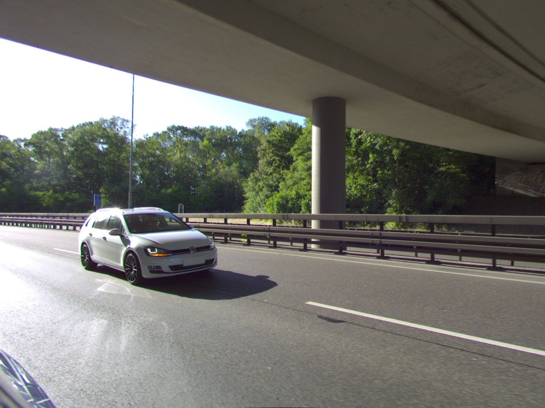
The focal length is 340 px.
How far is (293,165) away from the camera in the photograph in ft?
162

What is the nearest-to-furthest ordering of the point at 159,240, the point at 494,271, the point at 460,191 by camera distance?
1. the point at 494,271
2. the point at 159,240
3. the point at 460,191

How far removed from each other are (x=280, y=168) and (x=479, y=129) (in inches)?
1432

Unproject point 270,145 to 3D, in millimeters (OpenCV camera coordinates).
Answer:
(-299, -8839, 52657)

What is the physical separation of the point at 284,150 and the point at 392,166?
27276mm

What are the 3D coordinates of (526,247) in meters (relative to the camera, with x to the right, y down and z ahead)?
(5.11, 0.85, 6.66)

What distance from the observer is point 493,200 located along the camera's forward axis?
82.9ft

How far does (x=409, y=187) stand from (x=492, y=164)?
913 cm

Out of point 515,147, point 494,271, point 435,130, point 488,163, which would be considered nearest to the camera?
point 494,271

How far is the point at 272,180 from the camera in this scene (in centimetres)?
5163

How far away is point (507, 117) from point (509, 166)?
1284 centimetres

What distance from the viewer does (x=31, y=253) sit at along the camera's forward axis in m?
12.0

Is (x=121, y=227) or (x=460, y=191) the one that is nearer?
(x=121, y=227)

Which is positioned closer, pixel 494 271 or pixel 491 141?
pixel 494 271

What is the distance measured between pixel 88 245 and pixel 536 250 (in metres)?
9.89

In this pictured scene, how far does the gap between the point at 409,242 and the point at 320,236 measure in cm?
266

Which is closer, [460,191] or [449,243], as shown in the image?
[449,243]

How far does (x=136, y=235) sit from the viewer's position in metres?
8.49

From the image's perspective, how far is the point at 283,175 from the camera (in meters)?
48.9

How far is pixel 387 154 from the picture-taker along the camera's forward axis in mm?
25494

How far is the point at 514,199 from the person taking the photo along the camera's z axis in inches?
959

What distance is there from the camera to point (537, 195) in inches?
955

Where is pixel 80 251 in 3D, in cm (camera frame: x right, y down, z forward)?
(-478, 114, 867)
